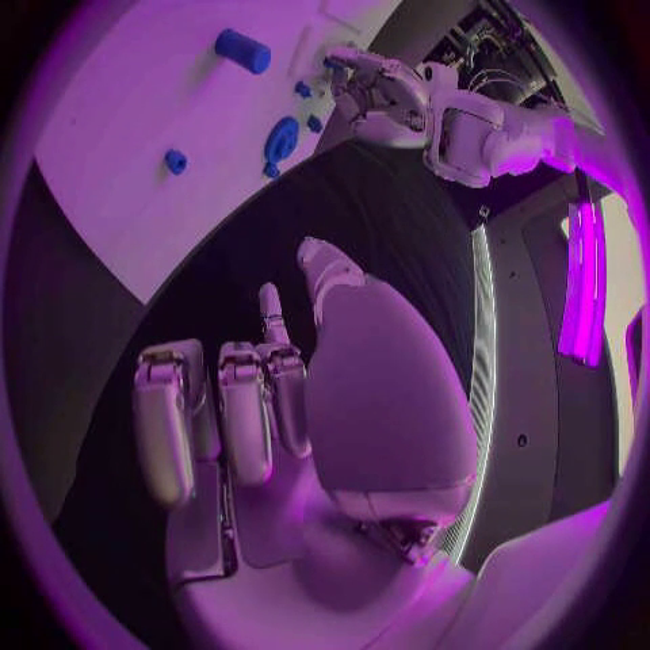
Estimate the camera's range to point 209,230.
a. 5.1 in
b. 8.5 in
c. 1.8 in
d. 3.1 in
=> b. 8.5 in
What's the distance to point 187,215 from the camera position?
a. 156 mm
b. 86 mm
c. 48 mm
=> a. 156 mm
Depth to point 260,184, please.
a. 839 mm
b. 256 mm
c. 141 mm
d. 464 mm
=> b. 256 mm
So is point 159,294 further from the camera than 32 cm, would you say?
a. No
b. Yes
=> a. No
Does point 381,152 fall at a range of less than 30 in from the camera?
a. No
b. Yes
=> a. No
